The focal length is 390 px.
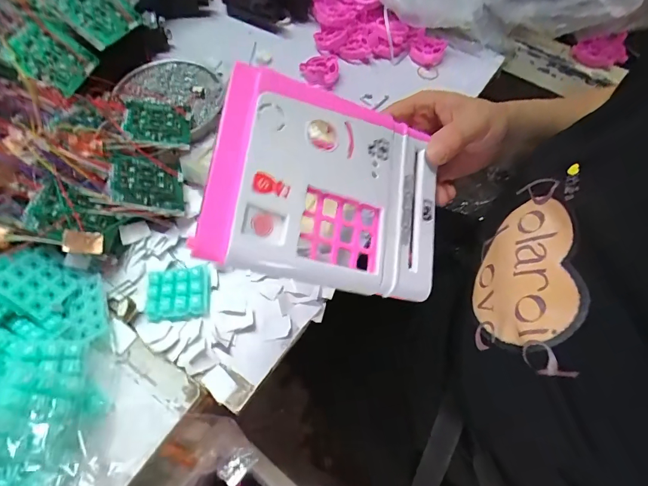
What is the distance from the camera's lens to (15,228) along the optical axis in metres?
0.33

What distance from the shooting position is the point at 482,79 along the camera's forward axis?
55.8 centimetres

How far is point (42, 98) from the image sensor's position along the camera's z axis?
379mm

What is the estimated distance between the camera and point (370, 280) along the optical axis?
25.2cm

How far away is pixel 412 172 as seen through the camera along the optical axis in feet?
0.93

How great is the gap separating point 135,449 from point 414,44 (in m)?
0.60

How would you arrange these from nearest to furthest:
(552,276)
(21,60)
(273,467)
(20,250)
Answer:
1. (552,276)
2. (20,250)
3. (21,60)
4. (273,467)

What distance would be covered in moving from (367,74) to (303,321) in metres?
0.37

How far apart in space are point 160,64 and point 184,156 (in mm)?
178

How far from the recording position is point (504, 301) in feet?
0.81

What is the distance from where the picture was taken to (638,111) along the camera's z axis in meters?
0.25

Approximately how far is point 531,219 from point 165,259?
33.9cm

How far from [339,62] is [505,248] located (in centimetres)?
38.5

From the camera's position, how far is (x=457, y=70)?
1.862 ft

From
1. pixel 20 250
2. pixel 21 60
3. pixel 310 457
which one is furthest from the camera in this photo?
pixel 310 457

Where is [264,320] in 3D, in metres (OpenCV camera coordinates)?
(-0.058, 0.075, 0.375)

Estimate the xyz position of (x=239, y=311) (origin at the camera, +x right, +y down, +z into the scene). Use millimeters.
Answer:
(-81, 66, 373)

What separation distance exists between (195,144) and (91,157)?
112 mm

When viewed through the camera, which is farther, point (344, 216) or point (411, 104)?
point (411, 104)

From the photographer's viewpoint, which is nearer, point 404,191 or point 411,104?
point 404,191

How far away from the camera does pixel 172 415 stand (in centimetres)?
31.9

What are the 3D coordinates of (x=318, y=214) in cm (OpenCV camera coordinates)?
(-0.4, -1.9, 24.7)

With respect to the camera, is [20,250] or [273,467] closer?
[20,250]
